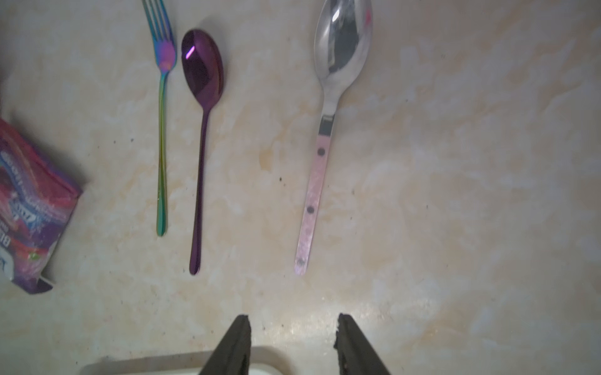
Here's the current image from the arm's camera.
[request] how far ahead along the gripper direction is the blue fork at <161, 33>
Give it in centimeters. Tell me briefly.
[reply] Approximately 17.5 centimeters.
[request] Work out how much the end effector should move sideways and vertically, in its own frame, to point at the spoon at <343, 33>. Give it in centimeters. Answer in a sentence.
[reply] The alignment correction needed for the spoon at <343, 33> in the gripper's frame is 2.8 centimeters to the right and 11.7 centimeters up.
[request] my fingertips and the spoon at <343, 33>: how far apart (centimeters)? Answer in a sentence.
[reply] The gap is 17.4 centimeters.
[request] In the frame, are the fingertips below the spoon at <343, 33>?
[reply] Yes.
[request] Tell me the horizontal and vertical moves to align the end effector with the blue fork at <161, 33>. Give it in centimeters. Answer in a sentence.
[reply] That's 13.4 centimeters to the left and 12.4 centimeters up.
